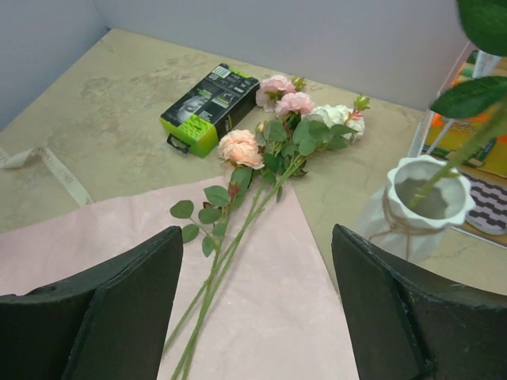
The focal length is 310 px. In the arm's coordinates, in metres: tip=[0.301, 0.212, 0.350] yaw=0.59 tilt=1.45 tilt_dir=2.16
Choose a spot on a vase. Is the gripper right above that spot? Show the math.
Vase: pixel (407, 233)
Going straight down, the gripper lands at: (272, 337)
Gap right in the image ≈ 0.125 m
Gap up in the image ≈ 0.052 m
Image right, in the arm's axes = (cos(yaw), sin(yaw)) = (cos(0.59), sin(0.59)) = (0.831, 0.556)
Image up, in the arm's axes = (-sin(yaw), cos(yaw)) = (-0.556, 0.831)
Move = gap right × image right + gap up × image up = 0.125 × (0.831, 0.556) + 0.052 × (-0.556, 0.831) = (0.075, 0.113) m
Goal = tip + move = (0.301, 0.212) + (0.075, 0.113) = (0.376, 0.325) m
Distance to move = √(0.075² + 0.113²) = 0.136 m
Lined up (within 0.02 m)? 0.136 ≥ 0.02, so no
